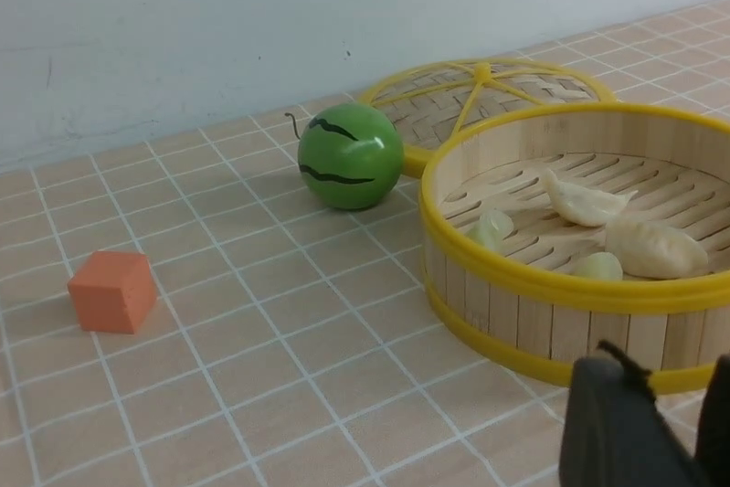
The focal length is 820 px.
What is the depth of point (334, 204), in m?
0.590
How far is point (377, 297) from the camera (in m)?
0.510
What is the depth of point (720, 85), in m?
0.738
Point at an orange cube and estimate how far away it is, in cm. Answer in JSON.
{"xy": [109, 288], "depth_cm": 47.9}
